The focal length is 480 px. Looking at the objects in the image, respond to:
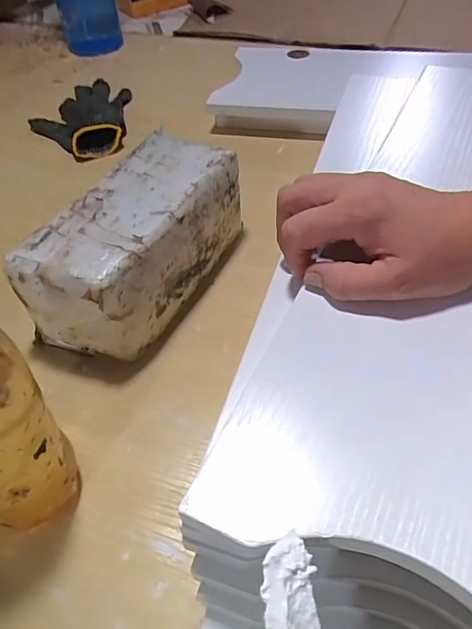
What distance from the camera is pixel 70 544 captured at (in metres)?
0.315

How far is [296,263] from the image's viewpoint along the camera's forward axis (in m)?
0.298

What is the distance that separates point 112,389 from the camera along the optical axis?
395 mm

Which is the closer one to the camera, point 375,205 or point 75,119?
point 375,205

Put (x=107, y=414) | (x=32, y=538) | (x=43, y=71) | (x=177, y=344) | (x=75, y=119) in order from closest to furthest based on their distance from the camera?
(x=32, y=538), (x=107, y=414), (x=177, y=344), (x=75, y=119), (x=43, y=71)

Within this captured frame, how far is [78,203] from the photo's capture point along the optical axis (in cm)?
40.9

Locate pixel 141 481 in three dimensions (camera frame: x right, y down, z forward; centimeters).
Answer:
(-6.8, 11.9, 34.1)

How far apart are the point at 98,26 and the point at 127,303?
2.547 ft

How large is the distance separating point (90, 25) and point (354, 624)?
3.328ft

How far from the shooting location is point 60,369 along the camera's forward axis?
0.411 metres

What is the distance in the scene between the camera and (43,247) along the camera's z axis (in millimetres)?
369

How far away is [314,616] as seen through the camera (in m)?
0.178

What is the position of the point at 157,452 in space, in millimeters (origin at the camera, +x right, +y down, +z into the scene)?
(-58, 102, 354)

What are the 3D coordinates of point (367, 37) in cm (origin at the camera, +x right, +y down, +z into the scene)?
(37.0, -78.2, 134.5)

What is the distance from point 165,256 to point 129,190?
7.1 centimetres

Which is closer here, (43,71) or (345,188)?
(345,188)

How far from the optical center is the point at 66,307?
36.2 centimetres

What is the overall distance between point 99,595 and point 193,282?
0.258 meters

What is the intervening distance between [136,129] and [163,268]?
1.263ft

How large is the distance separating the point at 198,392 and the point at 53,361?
0.132 meters

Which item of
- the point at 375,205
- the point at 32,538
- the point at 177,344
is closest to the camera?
the point at 375,205

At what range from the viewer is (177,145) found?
456 millimetres

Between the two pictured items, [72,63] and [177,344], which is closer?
[177,344]
